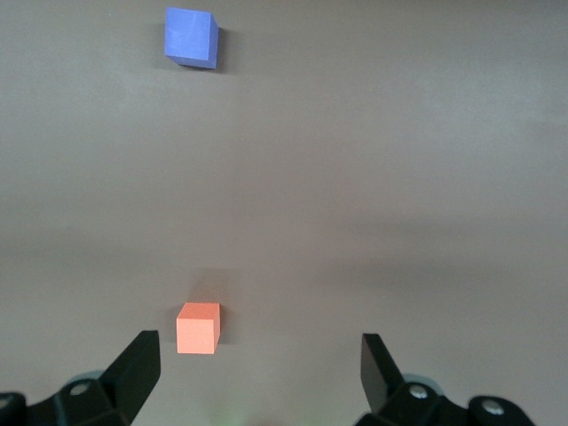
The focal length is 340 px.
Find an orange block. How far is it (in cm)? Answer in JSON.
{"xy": [197, 327], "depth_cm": 55.7}
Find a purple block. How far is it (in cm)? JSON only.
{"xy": [191, 37], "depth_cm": 45.7}
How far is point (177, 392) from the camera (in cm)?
64.5
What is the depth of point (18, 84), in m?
0.517
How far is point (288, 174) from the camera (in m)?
0.560
